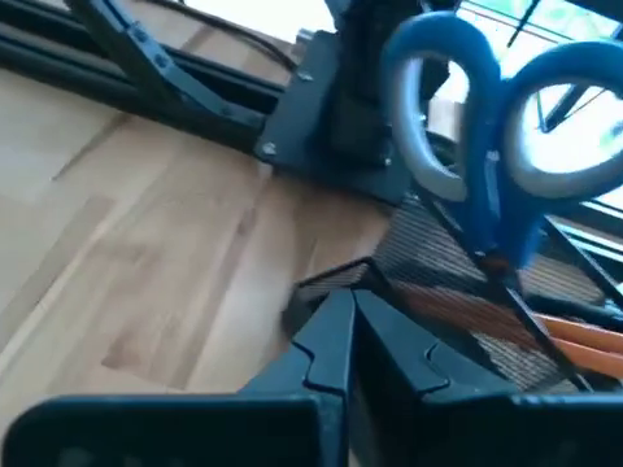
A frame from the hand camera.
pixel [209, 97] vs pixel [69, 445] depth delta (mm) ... 279
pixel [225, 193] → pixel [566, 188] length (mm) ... 226
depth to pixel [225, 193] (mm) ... 299
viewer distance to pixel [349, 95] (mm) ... 285
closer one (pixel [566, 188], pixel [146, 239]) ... pixel [566, 188]
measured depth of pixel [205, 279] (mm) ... 253
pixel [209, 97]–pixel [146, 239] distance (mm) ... 120
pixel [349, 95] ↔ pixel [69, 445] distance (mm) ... 278
